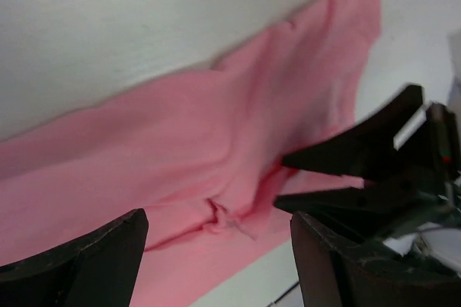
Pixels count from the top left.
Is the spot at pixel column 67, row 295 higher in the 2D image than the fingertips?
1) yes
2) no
2) no
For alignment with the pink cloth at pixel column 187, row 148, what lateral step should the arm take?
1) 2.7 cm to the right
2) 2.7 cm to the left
2) 2.7 cm to the left
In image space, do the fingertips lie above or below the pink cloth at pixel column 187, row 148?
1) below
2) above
1) below
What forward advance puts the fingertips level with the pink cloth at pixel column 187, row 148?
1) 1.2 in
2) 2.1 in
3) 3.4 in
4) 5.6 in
3) 3.4 in
